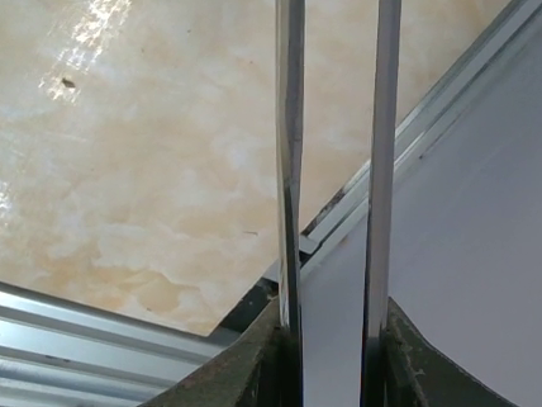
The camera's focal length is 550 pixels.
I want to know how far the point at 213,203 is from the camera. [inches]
11.5 in
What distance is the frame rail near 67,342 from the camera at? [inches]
13.0 in
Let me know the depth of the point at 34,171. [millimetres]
262 mm
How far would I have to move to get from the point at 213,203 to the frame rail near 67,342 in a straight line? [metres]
0.124 m
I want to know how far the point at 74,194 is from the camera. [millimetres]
273 mm
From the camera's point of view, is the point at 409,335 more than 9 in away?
nope
